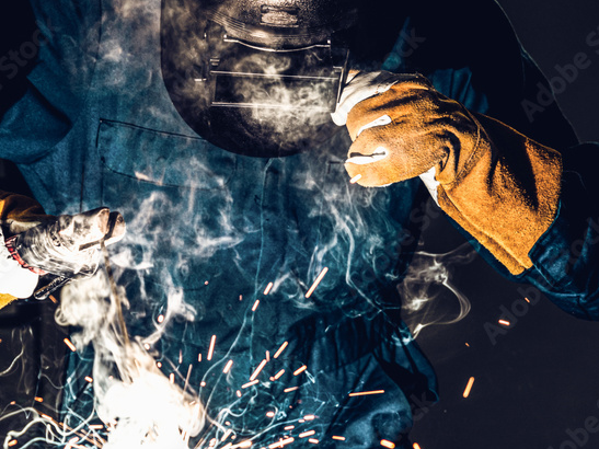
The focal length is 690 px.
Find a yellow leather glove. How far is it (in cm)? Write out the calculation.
Location: (453, 161)
Endpoints: (342, 93), (550, 222)
Size in the image = √((550 − 342)² + (222 − 93)²) = 245 px
Physical size ≈ 21.4 cm
Depth = focal length × physical size / size in the image = 690 × 21.4 / 245 = 60.3 cm
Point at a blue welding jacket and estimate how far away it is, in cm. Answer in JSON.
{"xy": [274, 210], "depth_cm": 68.3}
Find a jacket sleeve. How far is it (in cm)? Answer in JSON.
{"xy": [588, 179], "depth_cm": 68.2}
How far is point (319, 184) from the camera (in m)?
0.695
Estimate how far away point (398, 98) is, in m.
0.589
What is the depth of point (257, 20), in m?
0.578
